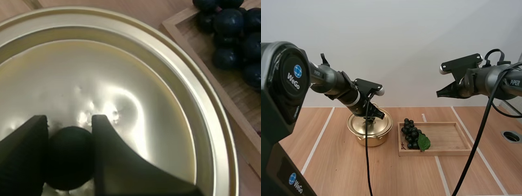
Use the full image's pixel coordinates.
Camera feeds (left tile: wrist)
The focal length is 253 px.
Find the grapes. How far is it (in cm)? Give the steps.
Location: (252, 52)
Edges: (255, 32), (258, 60)
Span in pixels = √((258 − 255)² + (60 − 32)²) = 28 px
Real span ≈ 2.0 cm
Depth = focal length × real span / span in pixels = 253 × 2.0 / 28 = 18.1 cm
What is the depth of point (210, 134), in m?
0.14
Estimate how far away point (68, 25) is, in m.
0.15
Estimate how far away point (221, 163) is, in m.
0.13
